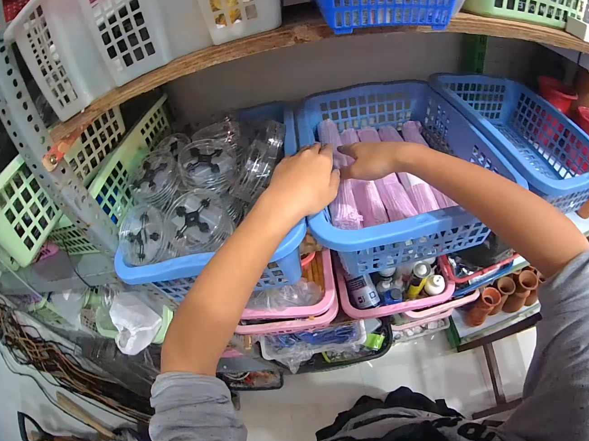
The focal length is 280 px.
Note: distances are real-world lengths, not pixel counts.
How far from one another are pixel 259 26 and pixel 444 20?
0.160 m

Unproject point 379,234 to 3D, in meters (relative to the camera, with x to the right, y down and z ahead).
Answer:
(0.095, 0.016, 0.299)

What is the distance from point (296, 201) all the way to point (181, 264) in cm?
17.0

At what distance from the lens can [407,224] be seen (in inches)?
11.51

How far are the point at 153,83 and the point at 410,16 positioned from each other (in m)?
0.250

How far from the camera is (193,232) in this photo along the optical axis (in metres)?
0.346

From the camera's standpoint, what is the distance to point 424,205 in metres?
0.419

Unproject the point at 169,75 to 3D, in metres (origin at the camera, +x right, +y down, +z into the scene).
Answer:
(-0.133, -0.142, 0.231)

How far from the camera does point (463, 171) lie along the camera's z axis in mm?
233

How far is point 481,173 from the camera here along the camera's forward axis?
0.221m

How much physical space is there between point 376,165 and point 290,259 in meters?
0.184

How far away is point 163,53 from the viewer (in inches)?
8.39

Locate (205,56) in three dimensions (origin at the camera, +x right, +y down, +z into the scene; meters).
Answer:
(-0.093, -0.154, 0.223)

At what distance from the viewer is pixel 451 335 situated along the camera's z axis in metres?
1.106

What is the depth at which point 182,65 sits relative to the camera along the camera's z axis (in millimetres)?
226

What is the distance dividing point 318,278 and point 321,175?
42.3 cm

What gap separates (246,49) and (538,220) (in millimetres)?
313

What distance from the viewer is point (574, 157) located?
36.7 cm
